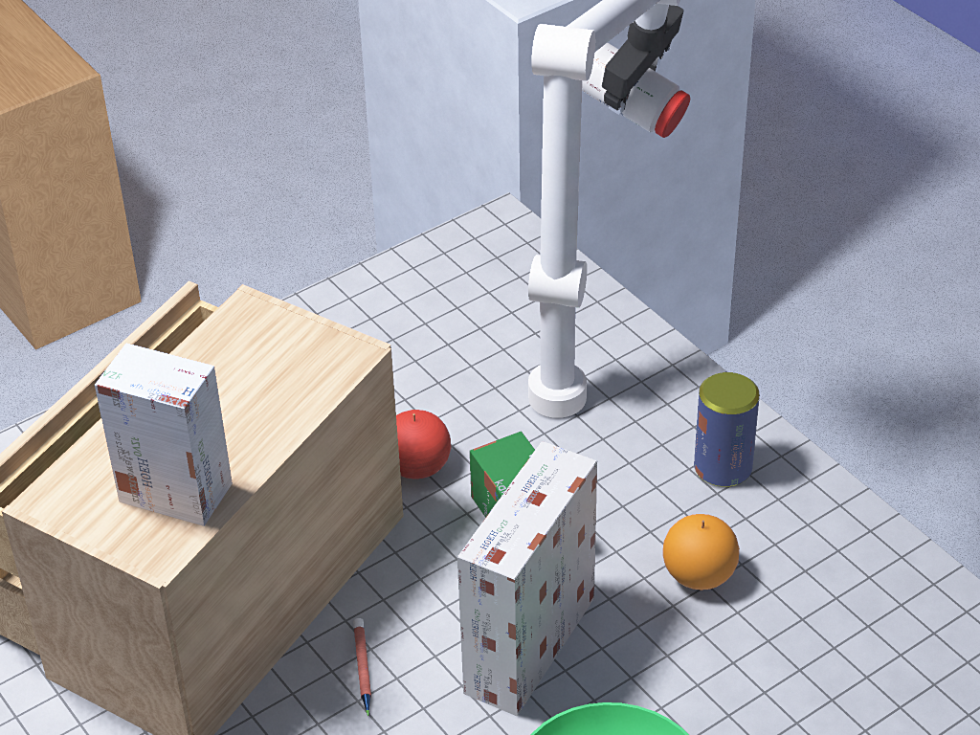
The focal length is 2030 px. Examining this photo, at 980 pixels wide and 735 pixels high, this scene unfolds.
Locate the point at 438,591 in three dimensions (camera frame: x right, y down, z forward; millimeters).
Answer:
(-55, 240, 2179)

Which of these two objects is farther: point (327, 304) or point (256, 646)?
point (327, 304)

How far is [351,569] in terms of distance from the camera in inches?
86.31

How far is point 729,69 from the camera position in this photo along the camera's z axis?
325.0 centimetres

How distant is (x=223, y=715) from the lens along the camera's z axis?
204.9cm

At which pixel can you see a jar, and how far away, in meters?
[644,99], 2.607 meters

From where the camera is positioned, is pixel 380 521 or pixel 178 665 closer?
pixel 178 665

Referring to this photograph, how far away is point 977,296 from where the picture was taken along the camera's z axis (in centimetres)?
377.5

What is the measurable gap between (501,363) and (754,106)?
1.939 metres

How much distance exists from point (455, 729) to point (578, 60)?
68.7cm

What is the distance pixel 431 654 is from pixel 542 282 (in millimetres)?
429

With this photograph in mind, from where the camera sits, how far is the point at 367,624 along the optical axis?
7.046ft

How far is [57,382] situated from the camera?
3.653m

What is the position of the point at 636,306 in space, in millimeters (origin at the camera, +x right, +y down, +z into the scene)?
(181, -75, 2511)

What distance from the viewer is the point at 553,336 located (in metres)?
2.298

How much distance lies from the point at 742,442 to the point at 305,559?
1.648 feet

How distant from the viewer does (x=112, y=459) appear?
1896 mm

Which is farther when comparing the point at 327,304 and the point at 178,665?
the point at 327,304
